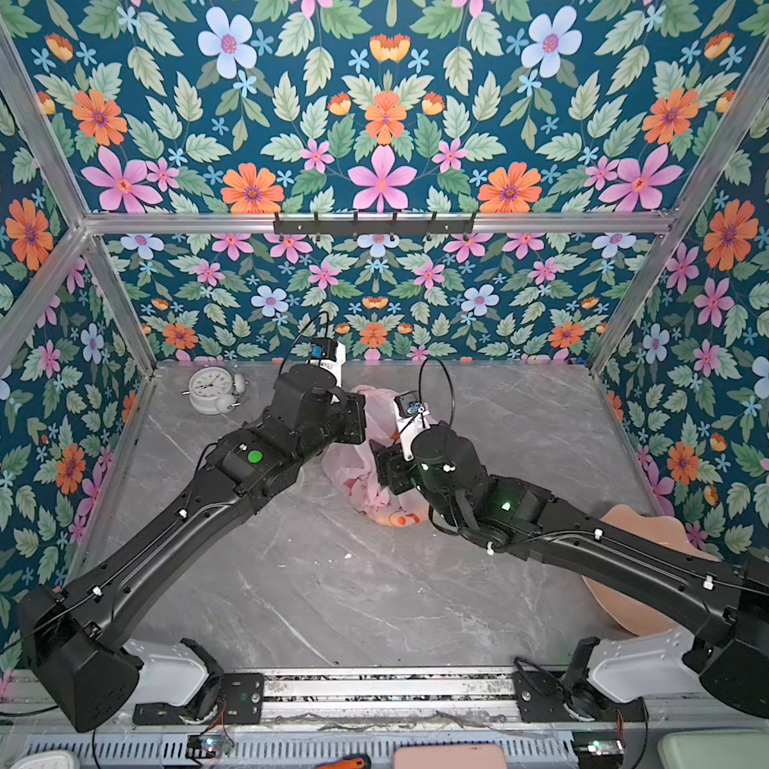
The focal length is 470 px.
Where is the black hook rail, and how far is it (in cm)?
(355, 227), 93.9 cm
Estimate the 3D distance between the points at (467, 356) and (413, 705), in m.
0.815
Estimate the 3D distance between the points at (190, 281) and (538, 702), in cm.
106.5
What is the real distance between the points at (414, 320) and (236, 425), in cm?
50.5
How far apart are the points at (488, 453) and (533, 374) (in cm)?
29.4
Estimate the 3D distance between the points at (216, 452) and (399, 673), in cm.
53.2
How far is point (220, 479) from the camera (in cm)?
49.2
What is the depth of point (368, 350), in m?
1.237
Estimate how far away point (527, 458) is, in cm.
105.5
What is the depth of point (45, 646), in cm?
44.0
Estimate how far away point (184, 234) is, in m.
0.981
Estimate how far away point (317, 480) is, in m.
1.016
